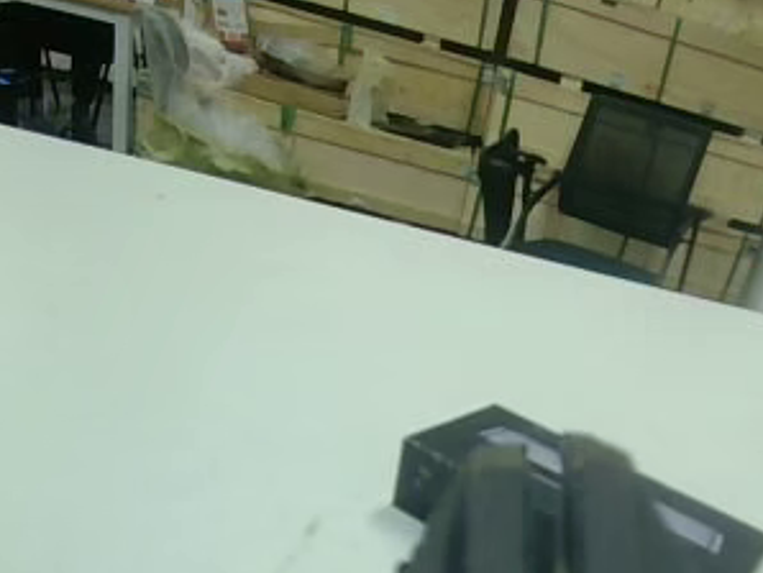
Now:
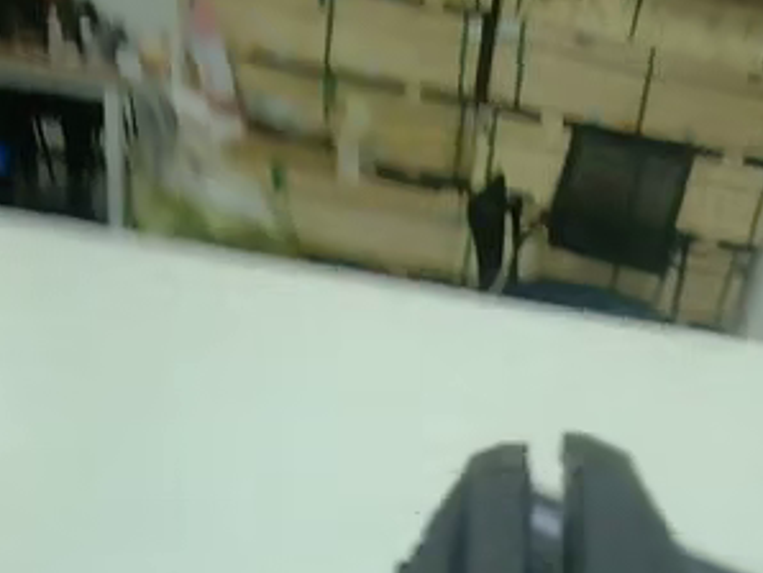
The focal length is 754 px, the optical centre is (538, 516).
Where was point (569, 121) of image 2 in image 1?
[589, 84]
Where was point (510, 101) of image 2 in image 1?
[530, 59]
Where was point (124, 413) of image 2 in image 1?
[114, 325]
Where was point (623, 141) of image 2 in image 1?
[642, 109]
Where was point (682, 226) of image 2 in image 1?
[695, 200]
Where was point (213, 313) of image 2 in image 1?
[212, 238]
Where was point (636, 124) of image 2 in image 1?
[657, 92]
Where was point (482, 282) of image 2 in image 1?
[488, 239]
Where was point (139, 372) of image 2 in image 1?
[132, 288]
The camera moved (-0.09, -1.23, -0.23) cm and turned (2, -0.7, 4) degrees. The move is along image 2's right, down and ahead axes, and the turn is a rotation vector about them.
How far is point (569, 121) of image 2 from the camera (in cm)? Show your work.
Same point in image 1: (589, 84)
Lens distortion: small
Corrected for the turn = (589, 84) rotated by (-2, 0.7, -4) degrees = (568, 115)
Parallax in y = 115 - 121 = -6 px, too small to triangulate
Depth by eye ≈ 247.5 cm
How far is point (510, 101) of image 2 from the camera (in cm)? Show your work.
Same point in image 1: (530, 59)
Lens distortion: small
Corrected for the turn = (530, 59) rotated by (-2, 0.7, -4) degrees = (509, 96)
Parallax in y = 96 - 101 = -5 px, too small to triangulate
Depth by eye ≈ 246.3 cm
